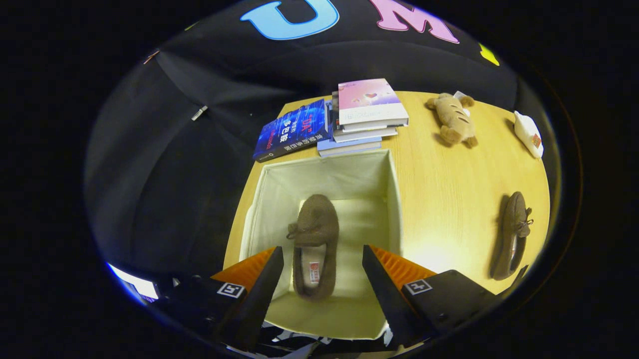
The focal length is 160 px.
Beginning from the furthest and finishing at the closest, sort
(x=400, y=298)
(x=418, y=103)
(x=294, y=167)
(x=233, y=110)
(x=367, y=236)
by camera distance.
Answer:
(x=233, y=110) → (x=418, y=103) → (x=367, y=236) → (x=294, y=167) → (x=400, y=298)

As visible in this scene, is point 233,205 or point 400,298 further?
point 233,205

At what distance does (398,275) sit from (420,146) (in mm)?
387

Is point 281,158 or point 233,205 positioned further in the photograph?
point 233,205

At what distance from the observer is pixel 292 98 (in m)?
0.666

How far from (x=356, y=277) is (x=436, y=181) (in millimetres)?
292

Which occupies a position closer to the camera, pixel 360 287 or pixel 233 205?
pixel 360 287

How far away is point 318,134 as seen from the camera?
0.392 metres

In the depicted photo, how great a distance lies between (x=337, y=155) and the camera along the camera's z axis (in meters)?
0.212

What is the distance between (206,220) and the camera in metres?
0.652

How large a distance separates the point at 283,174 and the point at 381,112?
0.890 ft

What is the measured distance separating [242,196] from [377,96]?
51.7 cm

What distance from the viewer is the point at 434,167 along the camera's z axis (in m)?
0.325

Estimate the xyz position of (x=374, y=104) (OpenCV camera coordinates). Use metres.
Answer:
(0.124, -0.230, 0.346)

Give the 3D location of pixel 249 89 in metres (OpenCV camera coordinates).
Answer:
(-0.361, -0.539, 0.603)

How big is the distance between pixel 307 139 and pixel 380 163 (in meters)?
0.248

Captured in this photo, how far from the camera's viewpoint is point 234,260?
1.244 ft

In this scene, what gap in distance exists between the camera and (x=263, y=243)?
0.224 m

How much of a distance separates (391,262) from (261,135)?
0.554 metres

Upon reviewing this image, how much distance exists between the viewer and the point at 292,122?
18.08 inches

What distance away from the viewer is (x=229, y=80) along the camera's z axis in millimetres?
528

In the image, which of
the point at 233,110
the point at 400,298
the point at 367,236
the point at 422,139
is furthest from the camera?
the point at 233,110

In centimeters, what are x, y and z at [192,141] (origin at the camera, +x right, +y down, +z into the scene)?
(-64.0, -24.7, 57.8)
